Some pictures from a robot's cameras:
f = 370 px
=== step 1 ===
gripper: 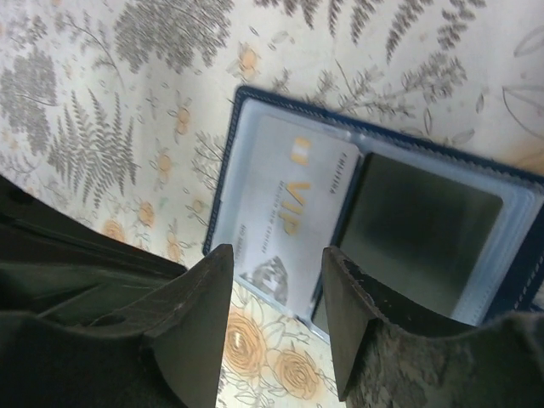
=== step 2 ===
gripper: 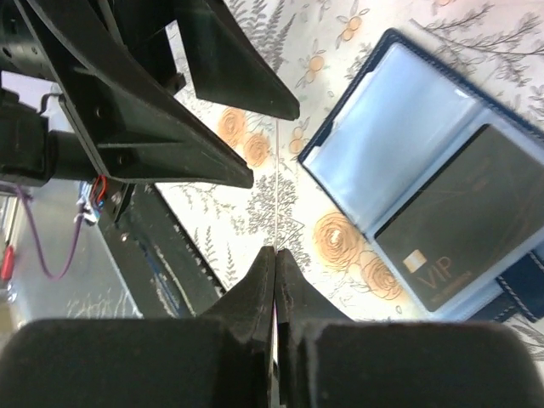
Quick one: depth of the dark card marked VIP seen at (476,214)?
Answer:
176mm
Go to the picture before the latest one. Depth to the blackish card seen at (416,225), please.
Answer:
140mm
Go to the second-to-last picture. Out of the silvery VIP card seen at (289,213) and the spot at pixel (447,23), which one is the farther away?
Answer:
The silvery VIP card seen at (289,213)
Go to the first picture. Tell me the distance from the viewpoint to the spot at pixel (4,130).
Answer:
441mm
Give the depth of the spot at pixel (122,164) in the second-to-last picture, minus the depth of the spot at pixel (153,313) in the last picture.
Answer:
-115mm
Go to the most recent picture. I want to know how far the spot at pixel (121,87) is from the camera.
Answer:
161mm
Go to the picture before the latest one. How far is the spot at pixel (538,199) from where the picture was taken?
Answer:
116mm
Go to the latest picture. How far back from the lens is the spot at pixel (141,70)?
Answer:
168mm
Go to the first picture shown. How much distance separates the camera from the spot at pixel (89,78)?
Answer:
304mm
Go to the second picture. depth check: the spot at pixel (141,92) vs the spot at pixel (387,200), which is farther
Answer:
The spot at pixel (387,200)
